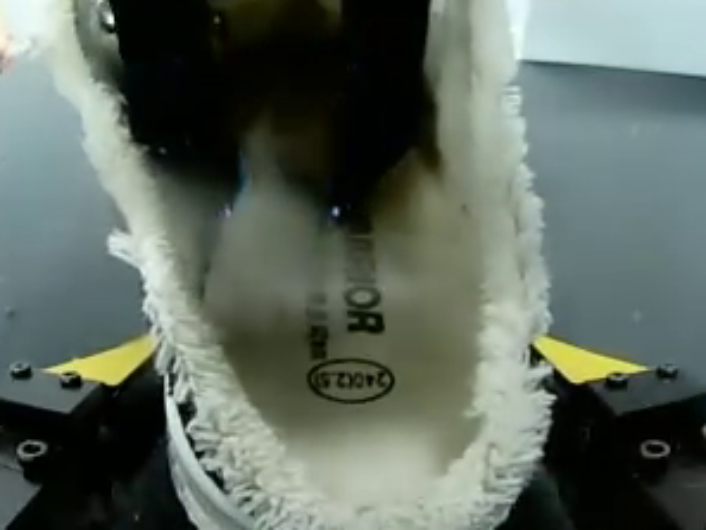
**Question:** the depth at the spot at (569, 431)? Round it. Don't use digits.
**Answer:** Nine centimetres.

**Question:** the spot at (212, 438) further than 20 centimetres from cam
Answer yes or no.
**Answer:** No.

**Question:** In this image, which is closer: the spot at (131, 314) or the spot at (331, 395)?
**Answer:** The spot at (331, 395).

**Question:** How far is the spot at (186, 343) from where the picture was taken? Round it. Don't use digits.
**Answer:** Eight centimetres.

